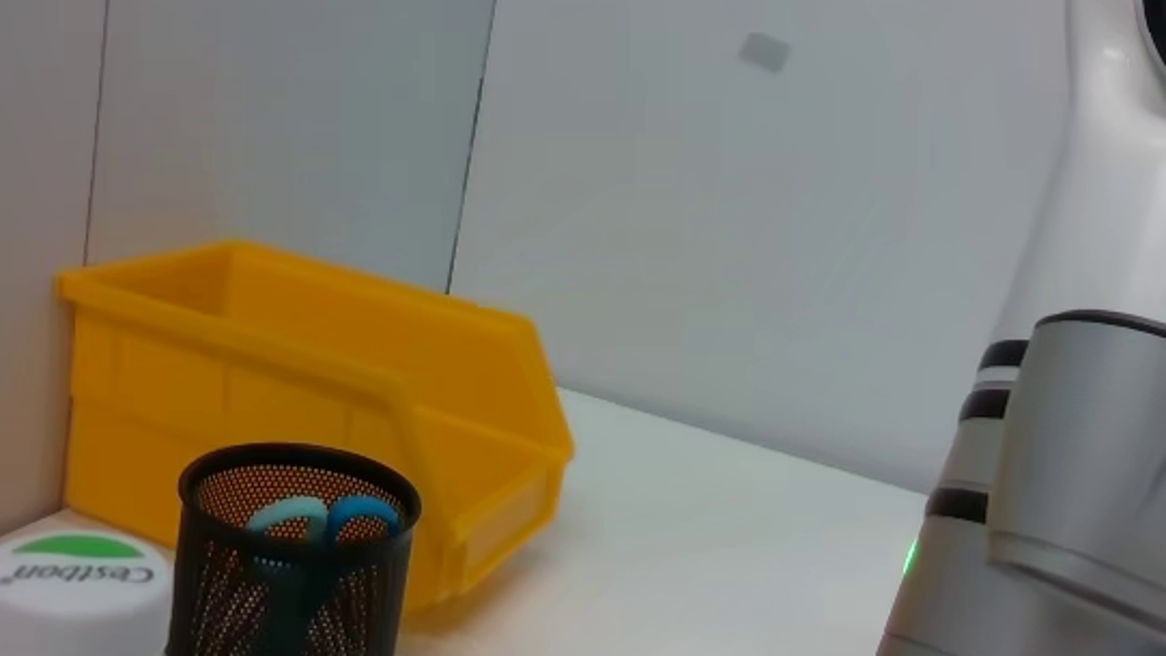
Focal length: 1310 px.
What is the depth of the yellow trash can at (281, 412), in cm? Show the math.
Physical span ≈ 23.8 cm
Edges: (73, 356), (559, 487)
Span in pixels = √((559 − 73)² + (487 − 356)²) = 503 px
Distance = focal length × physical span / span in pixels = 1310 × 23.8 / 503 = 62.0 cm
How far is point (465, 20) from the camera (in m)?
0.910
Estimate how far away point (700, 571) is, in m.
0.686
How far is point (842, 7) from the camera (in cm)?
84.6
